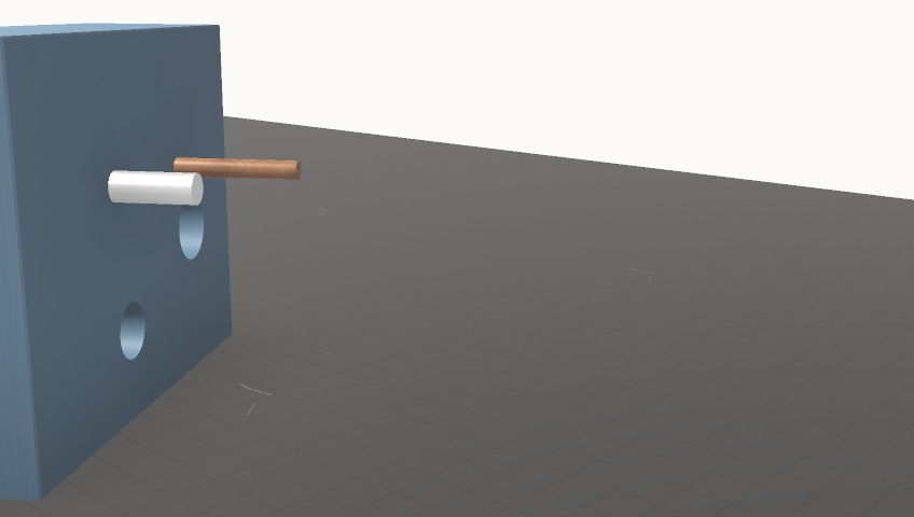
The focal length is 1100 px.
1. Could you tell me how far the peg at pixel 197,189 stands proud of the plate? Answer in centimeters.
roughly 2.2 cm
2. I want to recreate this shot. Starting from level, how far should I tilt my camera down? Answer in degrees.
roughly 13 degrees
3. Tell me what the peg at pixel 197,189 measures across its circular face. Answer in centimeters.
roughly 0.8 cm
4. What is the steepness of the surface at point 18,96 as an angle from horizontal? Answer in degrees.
roughly 90 degrees
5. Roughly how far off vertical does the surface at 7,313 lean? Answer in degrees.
roughly 0 degrees
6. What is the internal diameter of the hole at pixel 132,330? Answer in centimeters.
roughly 1.5 cm
